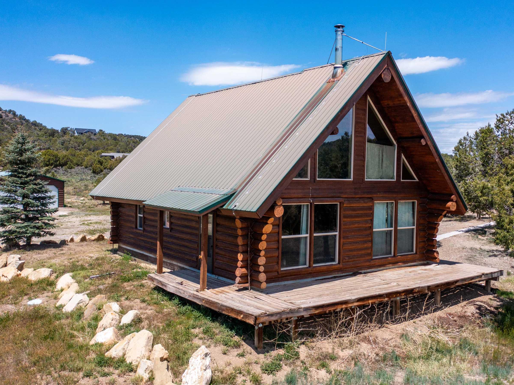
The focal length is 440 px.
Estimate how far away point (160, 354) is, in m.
7.957
